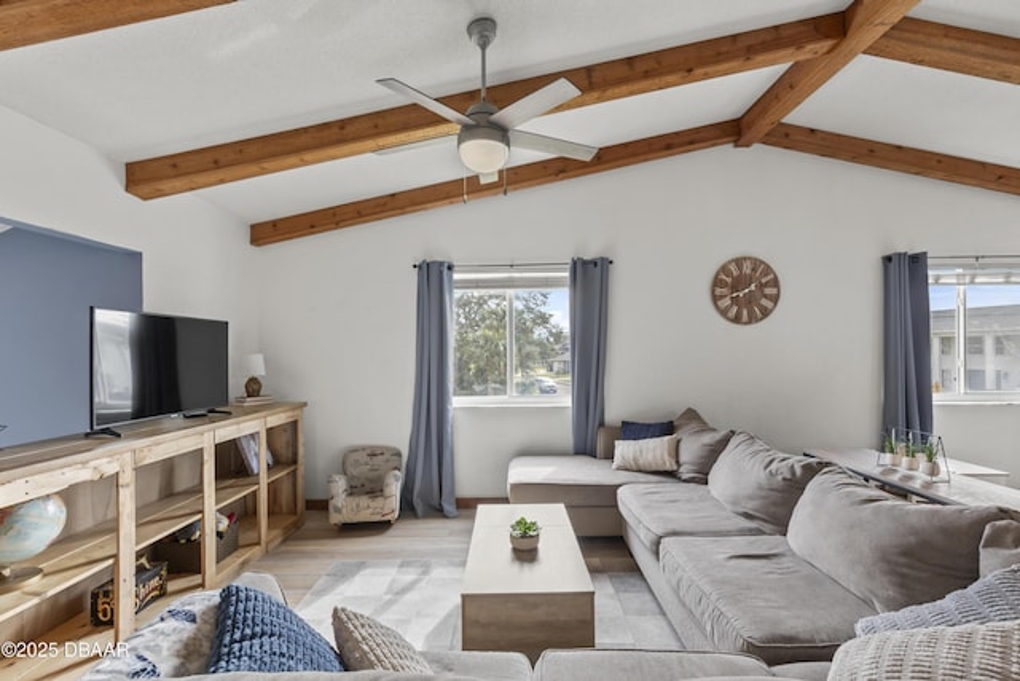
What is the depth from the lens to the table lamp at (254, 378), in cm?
410.9
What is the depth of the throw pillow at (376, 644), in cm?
121.2
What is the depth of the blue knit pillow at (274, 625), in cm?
104.8
